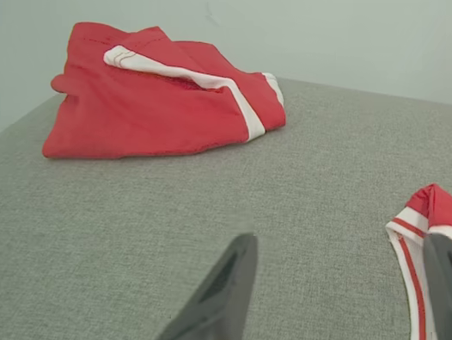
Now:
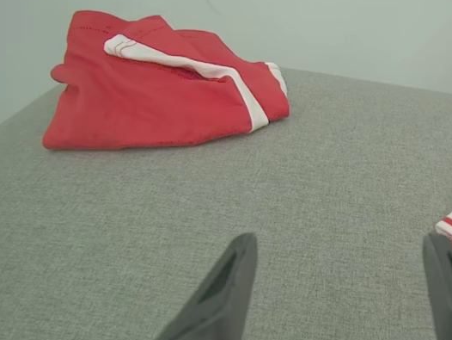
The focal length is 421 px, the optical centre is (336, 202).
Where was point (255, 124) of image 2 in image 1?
[252, 133]
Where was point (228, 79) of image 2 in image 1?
[225, 90]
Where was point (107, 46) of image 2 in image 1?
[107, 57]
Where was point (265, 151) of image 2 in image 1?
[262, 160]
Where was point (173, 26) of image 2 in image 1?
[171, 37]
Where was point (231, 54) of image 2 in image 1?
[229, 65]
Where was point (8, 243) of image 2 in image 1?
[7, 250]
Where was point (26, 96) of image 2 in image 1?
[25, 106]
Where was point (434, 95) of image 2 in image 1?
[428, 106]
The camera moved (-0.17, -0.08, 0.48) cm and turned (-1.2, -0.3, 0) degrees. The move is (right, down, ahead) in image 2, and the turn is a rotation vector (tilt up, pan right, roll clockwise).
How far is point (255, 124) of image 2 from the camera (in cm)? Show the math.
In image 1: (252, 133)
Lens distortion: small
Corrected for the turn = (252, 133) rotated by (1.2, 0.3, 0) degrees = (254, 124)
Disparity in x = 254 − 255 = -1 px, too small to triangulate
Depth by eye ≈ 31.4 cm
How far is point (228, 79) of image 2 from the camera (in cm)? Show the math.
In image 1: (225, 90)
Lens distortion: small
Corrected for the turn = (225, 90) rotated by (1.2, 0.3, 0) degrees = (227, 81)
Disparity in y = 81 − 79 = 2 px, too small to triangulate
Depth by eye ≈ 31.1 cm
